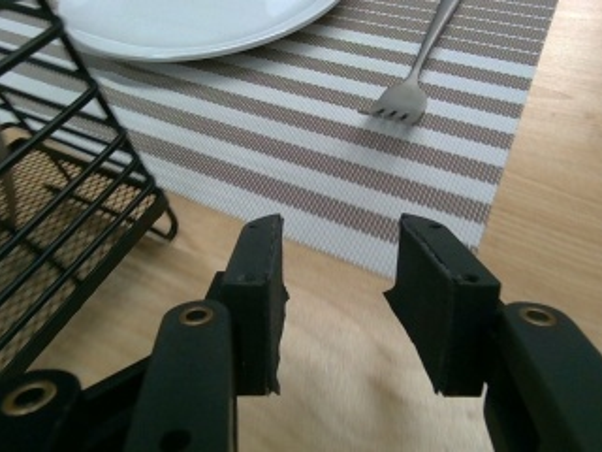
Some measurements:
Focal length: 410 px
Prompt: Compute the norm of the vector from the striped placemat at column 303, row 142 to the fork at column 405, row 98. [millimeters]
Response: 56 millimetres.

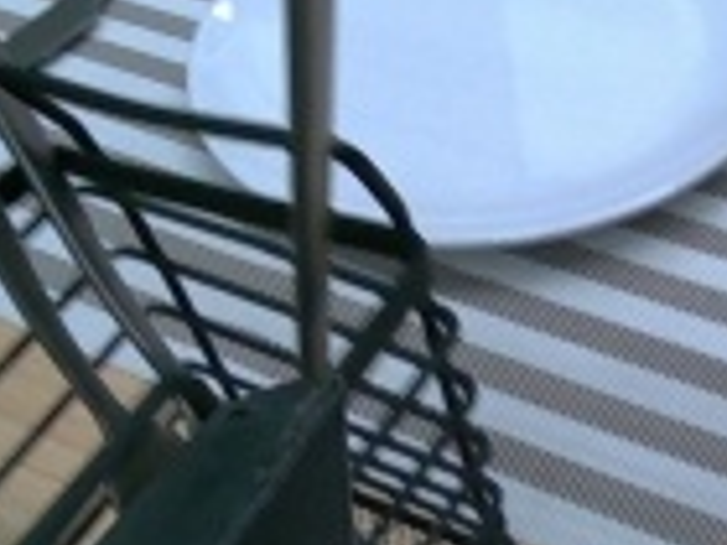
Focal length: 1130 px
Prompt: Compute the norm of the vector from the handles at column 308, row 54 to the plate at column 511, row 23. [millimeters]
Response: 277 millimetres.

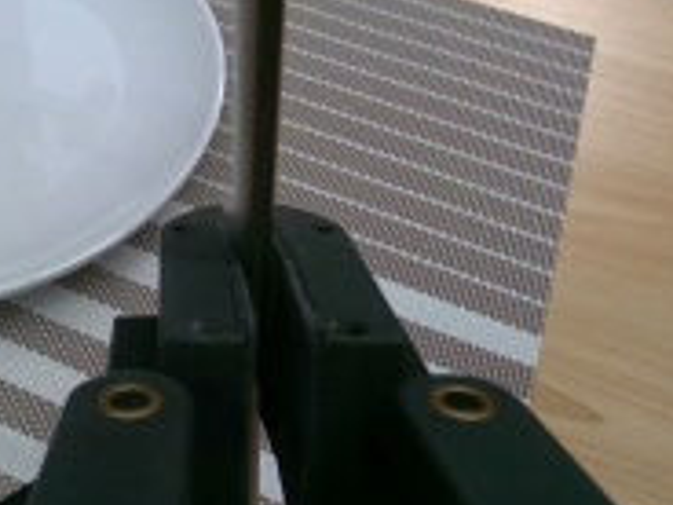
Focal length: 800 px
Prompt: Compute the norm of the vector from the surface at column 31, row 45 to the surface at column 557, row 155. [millimeters]
Response: 195 millimetres.

